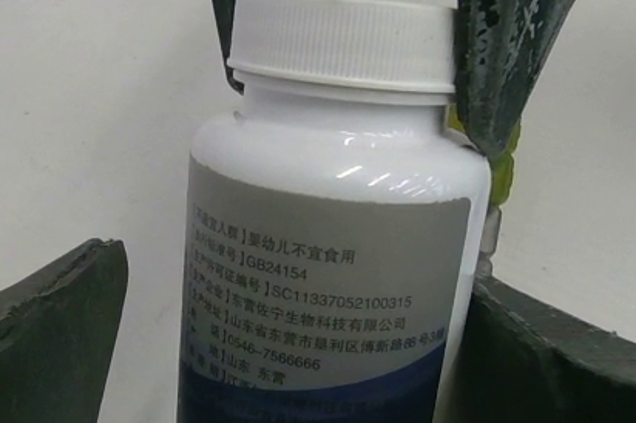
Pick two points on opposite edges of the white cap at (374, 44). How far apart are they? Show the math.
True span ≈ 3.2 cm
Edge pixels: (233, 30), (451, 52)
Apparent span = √((451 - 233)² + (52 - 30)²) = 219 px
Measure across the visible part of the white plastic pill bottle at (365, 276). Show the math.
True span ≈ 4.5 cm
Edge pixels: (185, 257), (469, 287)
Apparent span = √((469 - 185)² + (287 - 257)²) = 286 px
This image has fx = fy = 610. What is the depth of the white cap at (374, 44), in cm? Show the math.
Depth = focal length · true span / apparent span = 610 · 3.2 / 219 = 8.9 cm
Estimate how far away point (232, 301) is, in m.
0.091
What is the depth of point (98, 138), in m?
0.332
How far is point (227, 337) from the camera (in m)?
0.092
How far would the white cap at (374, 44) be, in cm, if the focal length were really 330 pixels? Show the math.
Depth = focal length · true span / apparent span = 330 · 3.2 / 219 = 4.8 cm
